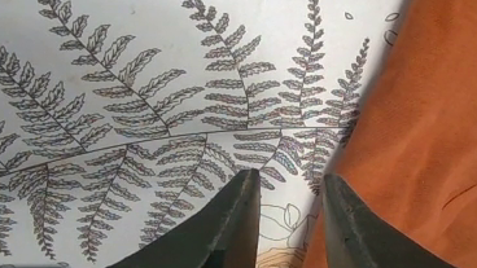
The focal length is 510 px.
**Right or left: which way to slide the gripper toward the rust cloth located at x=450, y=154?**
right

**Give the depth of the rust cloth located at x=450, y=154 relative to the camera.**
0.187 meters

